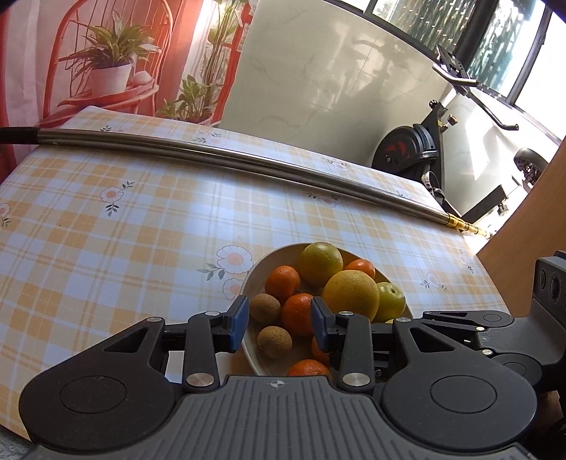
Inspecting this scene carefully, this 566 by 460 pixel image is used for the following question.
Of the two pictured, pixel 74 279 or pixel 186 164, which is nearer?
pixel 74 279

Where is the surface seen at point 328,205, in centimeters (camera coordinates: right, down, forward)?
(8.1, -5.5, 41.7)

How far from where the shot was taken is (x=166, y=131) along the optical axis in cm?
42.9

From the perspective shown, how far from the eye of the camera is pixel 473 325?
16.6cm

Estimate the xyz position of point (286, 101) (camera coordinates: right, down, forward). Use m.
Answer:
(0.046, -0.770, 1.334)

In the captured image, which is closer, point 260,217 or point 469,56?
point 260,217

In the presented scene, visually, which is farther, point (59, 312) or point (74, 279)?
point (74, 279)

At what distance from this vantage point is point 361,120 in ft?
4.792

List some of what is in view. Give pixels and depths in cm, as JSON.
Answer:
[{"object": "exercise bike", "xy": [417, 152], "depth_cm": 116.3}]

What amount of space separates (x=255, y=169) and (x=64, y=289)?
1.019 ft

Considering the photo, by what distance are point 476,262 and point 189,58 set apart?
107.6 cm

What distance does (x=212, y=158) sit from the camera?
0.378 meters

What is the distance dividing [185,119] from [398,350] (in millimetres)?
1110

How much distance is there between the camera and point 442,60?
0.869 metres

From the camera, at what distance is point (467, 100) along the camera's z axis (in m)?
1.086

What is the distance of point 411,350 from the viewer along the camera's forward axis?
0.227 ft

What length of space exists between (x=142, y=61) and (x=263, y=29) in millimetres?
773

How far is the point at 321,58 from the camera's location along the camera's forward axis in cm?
117.2
